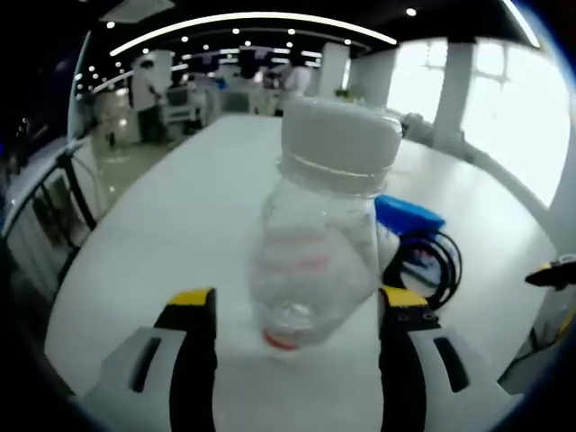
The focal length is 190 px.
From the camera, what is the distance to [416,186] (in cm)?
43.8

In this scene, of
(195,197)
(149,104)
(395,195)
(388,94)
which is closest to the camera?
(195,197)

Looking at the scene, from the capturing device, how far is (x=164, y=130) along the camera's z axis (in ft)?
7.818

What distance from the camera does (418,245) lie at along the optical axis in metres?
0.211

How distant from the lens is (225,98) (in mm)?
1800

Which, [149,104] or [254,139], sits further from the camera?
[149,104]

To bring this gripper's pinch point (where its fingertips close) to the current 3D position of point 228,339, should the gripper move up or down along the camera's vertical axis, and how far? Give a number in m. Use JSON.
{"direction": "down", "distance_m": 0.060}

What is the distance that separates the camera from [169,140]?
2.634 metres

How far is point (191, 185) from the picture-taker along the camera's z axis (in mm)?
316

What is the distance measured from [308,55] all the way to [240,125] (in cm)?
524.6

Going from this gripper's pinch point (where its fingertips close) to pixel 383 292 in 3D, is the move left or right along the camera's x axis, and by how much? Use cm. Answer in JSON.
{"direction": "right", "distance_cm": 5.4}

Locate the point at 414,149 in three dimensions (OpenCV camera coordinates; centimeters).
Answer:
(64.5, -33.6, 85.6)

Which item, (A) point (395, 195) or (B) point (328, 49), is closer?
(A) point (395, 195)

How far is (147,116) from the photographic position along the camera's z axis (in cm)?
210.4

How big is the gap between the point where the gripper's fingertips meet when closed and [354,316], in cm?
8.9

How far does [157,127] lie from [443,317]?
358.3 centimetres

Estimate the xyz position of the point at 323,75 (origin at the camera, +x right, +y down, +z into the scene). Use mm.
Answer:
(762, -3714, 4210)

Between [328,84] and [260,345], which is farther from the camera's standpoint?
[328,84]

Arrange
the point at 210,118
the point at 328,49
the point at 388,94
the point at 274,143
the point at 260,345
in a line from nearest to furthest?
the point at 260,345 < the point at 274,143 < the point at 210,118 < the point at 388,94 < the point at 328,49

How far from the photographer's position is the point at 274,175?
379mm

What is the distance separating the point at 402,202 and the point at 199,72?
3.632 metres

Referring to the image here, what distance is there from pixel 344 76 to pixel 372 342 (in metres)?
5.794

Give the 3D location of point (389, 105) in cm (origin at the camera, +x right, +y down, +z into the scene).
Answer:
(216.3, -244.6, 354.6)

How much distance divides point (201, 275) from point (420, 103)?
400.9 centimetres

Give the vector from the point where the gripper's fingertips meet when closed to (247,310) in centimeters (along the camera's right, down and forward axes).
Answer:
(-4.3, 4.2, 3.4)

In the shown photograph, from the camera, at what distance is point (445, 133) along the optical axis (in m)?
1.126

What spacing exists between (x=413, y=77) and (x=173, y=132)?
4541mm
